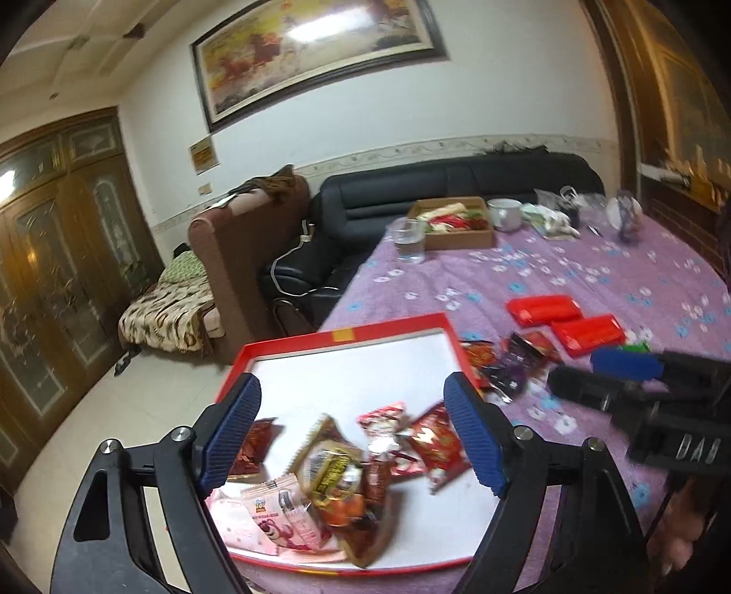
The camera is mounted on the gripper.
What is the depth value of the spot at (275, 119)? Round it.
68in.
the depth at the red packet located at (439, 443)? Round it.
7in, roughly.
I need to know: is the brown-and-gold packet located at (334, 475) nearer the camera than the mug located at (505, 213) is?
Yes
Camera-to-plastic cup located at (409, 240) range? Round it.
Somewhere near 21in.
Depth of the spot at (266, 271) from the viewer? Round it.
The camera is 55in from the spot at (266, 271).
Please estimate how far the red-rimmed tray located at (338, 341) lies from the red packet located at (439, 443). Round it.
Somewhere around 7in.
is the camera less than 7in away from the red-rimmed tray located at (338, 341)
No
Please verify whether the lens is less than 9in from the pink packet located at (274, 517).
Yes
